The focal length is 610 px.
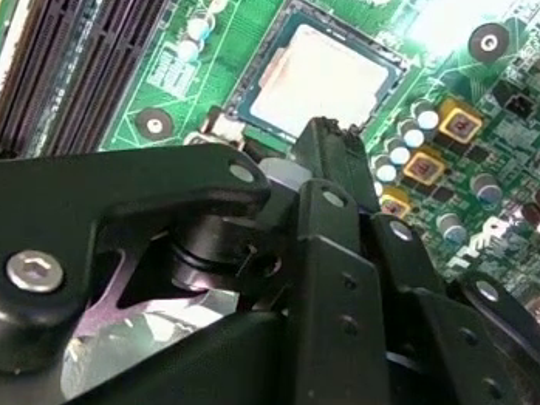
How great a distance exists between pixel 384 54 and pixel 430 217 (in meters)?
0.066

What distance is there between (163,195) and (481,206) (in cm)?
14.9

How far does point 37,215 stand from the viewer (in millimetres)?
80

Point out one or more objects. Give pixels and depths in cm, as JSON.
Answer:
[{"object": "cpu", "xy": [314, 79], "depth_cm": 18.3}]

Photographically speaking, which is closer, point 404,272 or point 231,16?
point 404,272

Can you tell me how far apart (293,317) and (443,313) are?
2.8 cm

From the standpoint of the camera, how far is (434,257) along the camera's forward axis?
0.228 meters

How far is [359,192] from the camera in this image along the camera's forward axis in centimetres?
14.0

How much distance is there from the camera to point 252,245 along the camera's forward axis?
11.2 centimetres

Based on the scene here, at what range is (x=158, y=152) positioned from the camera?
4.25 inches

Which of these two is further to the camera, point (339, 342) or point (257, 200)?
point (257, 200)

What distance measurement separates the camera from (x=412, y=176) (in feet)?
0.655

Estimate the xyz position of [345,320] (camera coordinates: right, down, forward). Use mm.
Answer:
(10, 16, 84)

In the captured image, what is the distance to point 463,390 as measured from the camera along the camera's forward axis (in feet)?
0.268

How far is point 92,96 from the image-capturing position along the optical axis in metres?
0.188

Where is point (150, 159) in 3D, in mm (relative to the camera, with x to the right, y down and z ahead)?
(-20, -7, 104)

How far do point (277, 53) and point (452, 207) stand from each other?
85 millimetres

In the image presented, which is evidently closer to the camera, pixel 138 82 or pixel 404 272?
pixel 404 272
